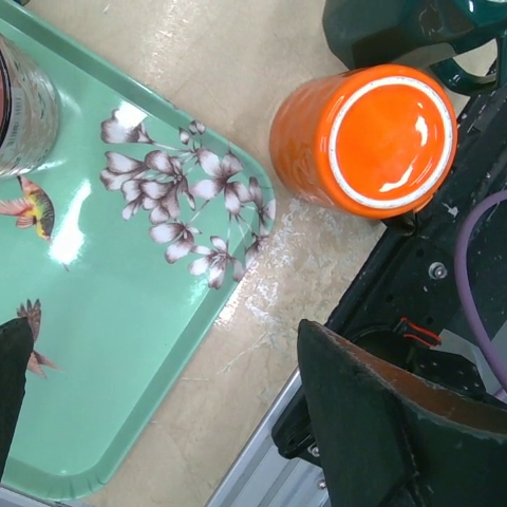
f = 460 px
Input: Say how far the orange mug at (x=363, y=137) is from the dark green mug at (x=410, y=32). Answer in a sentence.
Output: That's roughly 6.0 centimeters.
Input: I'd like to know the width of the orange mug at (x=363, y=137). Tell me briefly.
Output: Probably around 10.9 centimeters.
